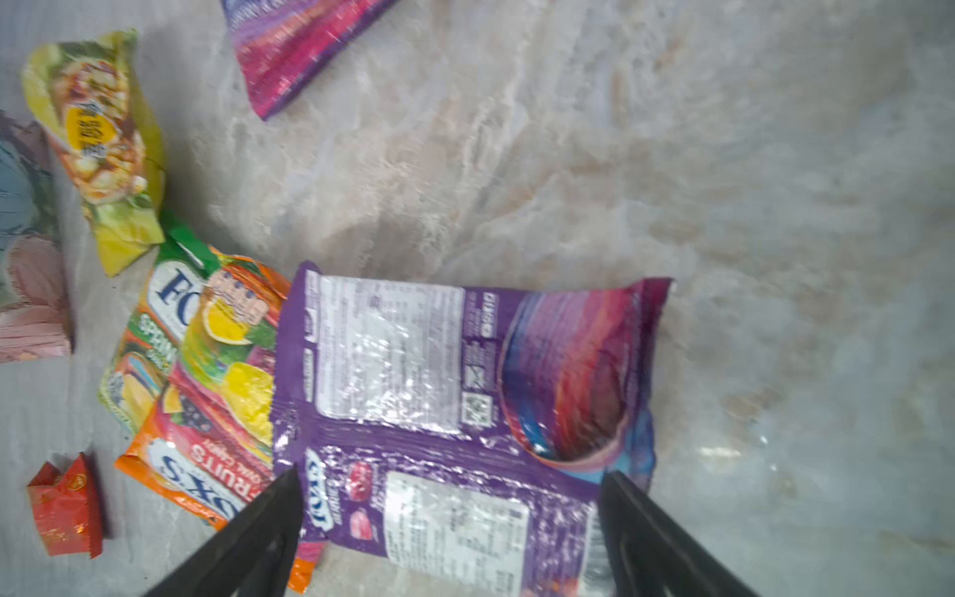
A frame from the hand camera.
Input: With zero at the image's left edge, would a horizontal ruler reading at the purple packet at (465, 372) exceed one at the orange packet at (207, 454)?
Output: yes
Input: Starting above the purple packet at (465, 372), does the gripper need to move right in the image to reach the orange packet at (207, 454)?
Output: no
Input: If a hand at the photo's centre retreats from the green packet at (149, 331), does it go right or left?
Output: right
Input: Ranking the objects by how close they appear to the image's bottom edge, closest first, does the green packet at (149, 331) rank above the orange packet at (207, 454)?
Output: no
